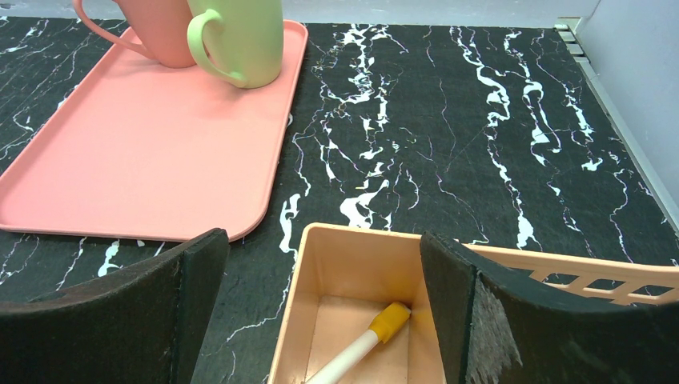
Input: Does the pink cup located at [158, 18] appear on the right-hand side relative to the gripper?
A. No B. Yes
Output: A
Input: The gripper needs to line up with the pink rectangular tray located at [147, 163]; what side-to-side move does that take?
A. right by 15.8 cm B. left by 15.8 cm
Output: B
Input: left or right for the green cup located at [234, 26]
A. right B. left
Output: B
